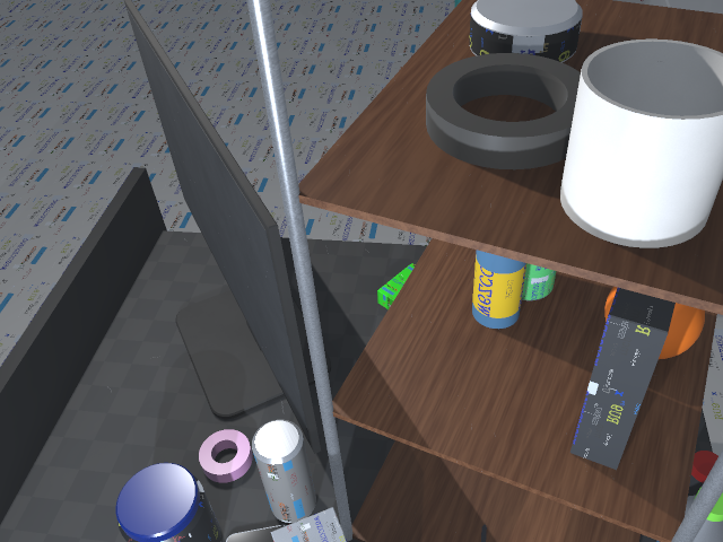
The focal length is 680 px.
the box located at (621, 375) depth value ... 465 mm.
camera depth of the can located at (525, 27) ... 501 mm.
far object the point at (639, 93) vs the point at (343, 107) ... The point at (343, 107).
the box located at (621, 375) distance from the can located at (525, 27) ... 259 mm.
viewer distance to the point at (495, 457) ... 550 mm.
the point at (473, 426) observed depth ... 573 mm.
